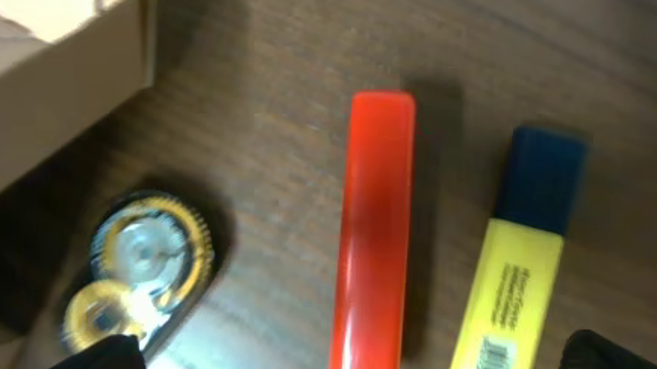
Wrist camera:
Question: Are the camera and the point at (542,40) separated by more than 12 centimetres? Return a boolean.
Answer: True

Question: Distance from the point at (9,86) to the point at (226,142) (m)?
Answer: Approximately 0.076 metres.

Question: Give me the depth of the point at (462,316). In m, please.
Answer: Approximately 0.174 metres.

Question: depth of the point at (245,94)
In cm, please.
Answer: Approximately 19.2 centimetres.

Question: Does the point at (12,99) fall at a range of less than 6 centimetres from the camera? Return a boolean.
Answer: False

